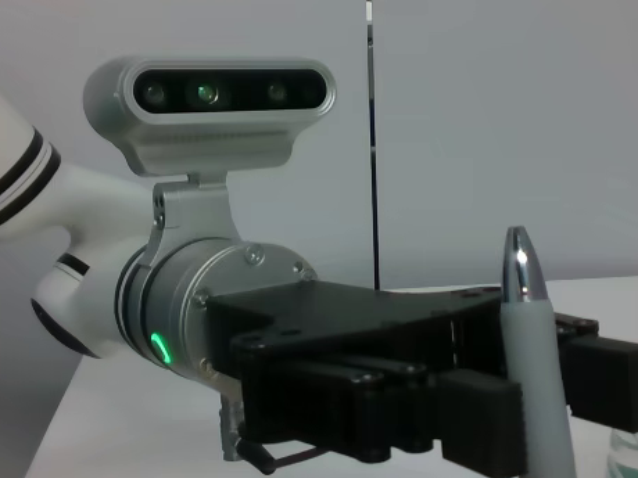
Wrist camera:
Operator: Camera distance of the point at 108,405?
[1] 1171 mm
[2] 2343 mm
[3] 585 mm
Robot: 3
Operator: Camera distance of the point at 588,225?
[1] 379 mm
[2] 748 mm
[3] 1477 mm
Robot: 2
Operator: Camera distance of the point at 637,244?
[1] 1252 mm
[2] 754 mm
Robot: 2
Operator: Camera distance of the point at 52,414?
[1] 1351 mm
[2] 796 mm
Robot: 2
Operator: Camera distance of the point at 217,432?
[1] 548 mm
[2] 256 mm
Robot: 1
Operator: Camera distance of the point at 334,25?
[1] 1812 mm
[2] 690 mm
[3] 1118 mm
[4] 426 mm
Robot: 2
